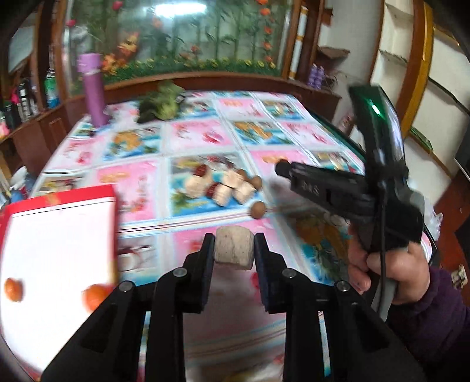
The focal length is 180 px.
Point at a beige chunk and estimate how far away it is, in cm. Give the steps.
Pixel: (234, 240)
Edges: (233, 266), (235, 225)
Span in pixels = sqrt((235 - 233)**2 + (266 - 225)**2) = 41 px
True span ~ 2.6 cm
Depth = focal length * true span / span in pixels = 180 * 2.6 / 41 = 11.4 cm
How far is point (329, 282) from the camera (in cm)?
17.2
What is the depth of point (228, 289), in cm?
16.4
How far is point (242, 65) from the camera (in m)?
1.17
